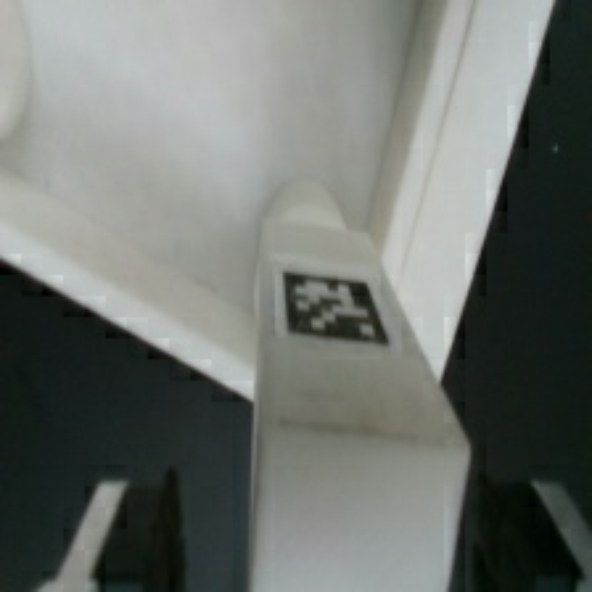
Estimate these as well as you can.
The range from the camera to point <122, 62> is 14.2 centimeters.
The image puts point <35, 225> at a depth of 13.3 centimeters.
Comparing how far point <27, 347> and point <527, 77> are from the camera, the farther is point <27, 347>.
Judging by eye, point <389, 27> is 14.2 centimeters from the camera.
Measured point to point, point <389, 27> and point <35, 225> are 12.1 centimeters apart.
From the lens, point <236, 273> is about 15.6 centimeters away.
